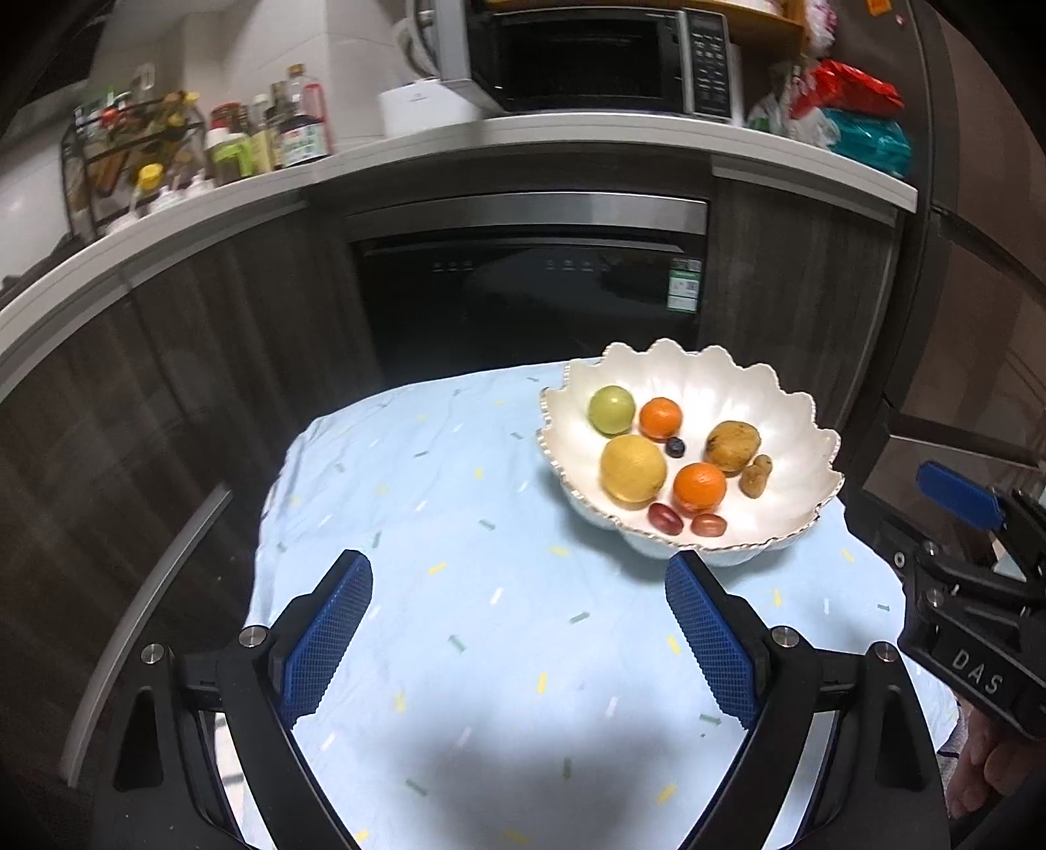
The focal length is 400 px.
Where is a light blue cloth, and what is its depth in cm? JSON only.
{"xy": [458, 524], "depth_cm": 34.4}
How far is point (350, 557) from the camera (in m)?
0.101
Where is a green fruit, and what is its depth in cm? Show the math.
Location: (612, 409)
Edge pixels: (604, 435), (616, 386)
Size in pixels = √((616 - 604)² + (435 - 386)²) = 50 px
True size ≈ 5.1 cm
Depth = focal length · true size / size in pixels = 400 · 5.1 / 50 = 40.8 cm
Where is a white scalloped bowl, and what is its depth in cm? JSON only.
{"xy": [785, 419], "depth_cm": 35.2}
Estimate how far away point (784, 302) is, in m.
0.486
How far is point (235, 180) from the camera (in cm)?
52.2
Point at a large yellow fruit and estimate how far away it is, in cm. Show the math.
Location: (633, 473)
Edge pixels: (617, 505), (645, 438)
Size in pixels = √((645 - 617)² + (505 - 438)²) = 73 px
True size ≈ 6.0 cm
Depth = focal length · true size / size in pixels = 400 · 6.0 / 73 = 32.9 cm
